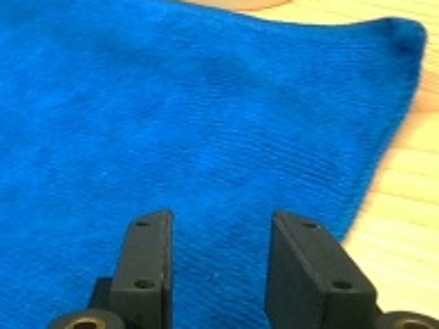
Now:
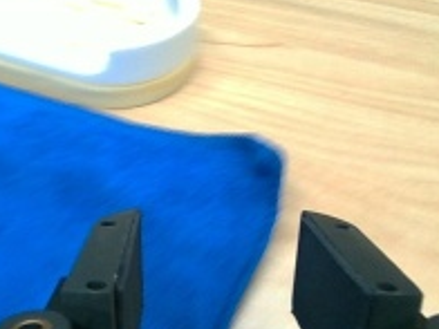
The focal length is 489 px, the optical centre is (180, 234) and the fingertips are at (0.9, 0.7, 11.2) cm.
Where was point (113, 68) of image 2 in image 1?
out of view
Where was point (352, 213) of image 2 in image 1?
out of view
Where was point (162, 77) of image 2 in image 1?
out of view
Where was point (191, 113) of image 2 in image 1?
[321, 11]
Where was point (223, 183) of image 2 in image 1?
[360, 66]
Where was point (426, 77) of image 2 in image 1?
out of view
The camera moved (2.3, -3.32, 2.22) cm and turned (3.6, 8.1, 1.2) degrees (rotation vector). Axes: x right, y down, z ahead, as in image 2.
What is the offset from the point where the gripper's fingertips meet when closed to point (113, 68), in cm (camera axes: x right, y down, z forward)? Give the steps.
Same point in image 1: out of view, so can't triangulate
Depth by eye ≈ 18.1 cm
Right of the camera = (x − centre x) × depth / focal length = (113 − 180) × 18.1 / 489 = -2.5 cm
Down from the camera = (y − centre y) × depth / focal length = (68 − 234) × 18.1 / 489 = -6.1 cm
Offset = (right, down, depth) − fingertips = (-2.5, -6.1, 18.1) − (0.9, 0.7, 11.2) = (-3.4, -6.8, 6.9) cm
Between the fingers? no
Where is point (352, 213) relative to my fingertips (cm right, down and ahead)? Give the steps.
Same point in image 1: out of view, so can't triangulate
Depth by eye ≈ 16.0 cm
Right of the camera = (x − centre x) × depth / focal length = (352 − 180) × 16.0 / 489 = 5.6 cm
Down from the camera = (y − centre y) × depth / focal length = (213 − 234) × 16.0 / 489 = -0.7 cm
Offset = (right, down, depth) − fingertips = (5.6, -0.7, 16.0) − (0.9, 0.7, 11.2) = (4.7, -1.4, 4.8) cm
Between the fingers? no
